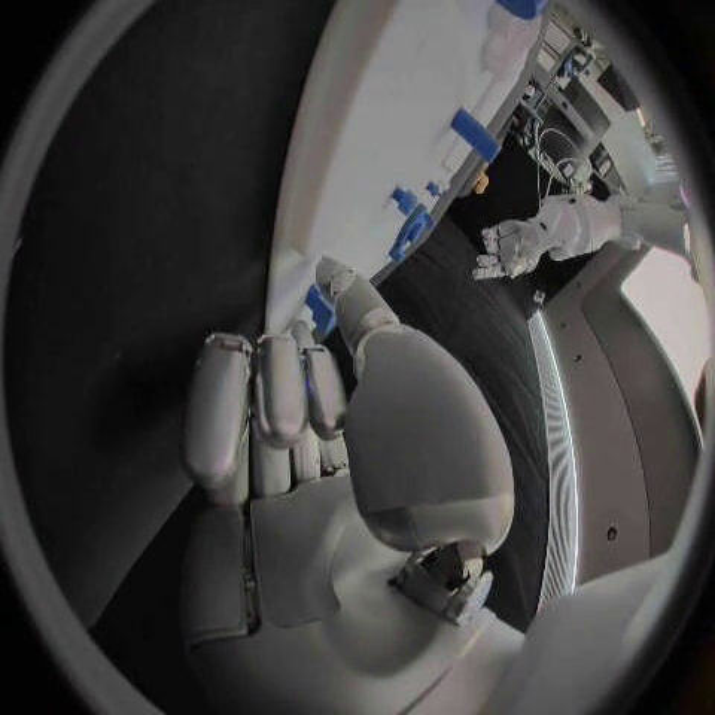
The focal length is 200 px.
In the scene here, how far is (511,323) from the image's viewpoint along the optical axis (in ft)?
5.422

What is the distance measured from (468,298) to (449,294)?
25.7 cm

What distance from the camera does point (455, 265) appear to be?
1575mm

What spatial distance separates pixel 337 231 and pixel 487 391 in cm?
128.2

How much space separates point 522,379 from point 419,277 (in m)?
1.130

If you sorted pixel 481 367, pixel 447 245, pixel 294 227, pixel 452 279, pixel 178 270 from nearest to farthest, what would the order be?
pixel 178 270 → pixel 294 227 → pixel 481 367 → pixel 452 279 → pixel 447 245

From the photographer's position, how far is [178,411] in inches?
3.86

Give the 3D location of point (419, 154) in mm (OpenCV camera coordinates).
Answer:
(48, -115, 110)

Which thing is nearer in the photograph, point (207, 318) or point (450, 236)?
point (207, 318)

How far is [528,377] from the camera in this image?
4.526 ft

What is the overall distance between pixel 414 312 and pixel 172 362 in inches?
43.05

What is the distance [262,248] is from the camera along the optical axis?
9.0 centimetres

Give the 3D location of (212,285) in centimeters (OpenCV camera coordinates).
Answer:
(-6.3, -2.6, 7.6)

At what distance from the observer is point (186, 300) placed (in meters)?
0.067

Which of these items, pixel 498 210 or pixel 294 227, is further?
pixel 498 210

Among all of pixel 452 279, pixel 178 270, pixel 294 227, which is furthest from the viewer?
pixel 452 279

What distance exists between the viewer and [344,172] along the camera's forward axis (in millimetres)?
66

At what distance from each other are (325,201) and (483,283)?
2.173 meters

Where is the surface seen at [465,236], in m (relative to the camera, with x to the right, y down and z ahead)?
(1.473, -1.259, 2.175)

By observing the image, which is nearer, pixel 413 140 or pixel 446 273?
pixel 413 140

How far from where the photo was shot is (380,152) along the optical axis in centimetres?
7.3

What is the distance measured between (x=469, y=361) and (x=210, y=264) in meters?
1.273

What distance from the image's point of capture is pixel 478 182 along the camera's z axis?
4.644 ft
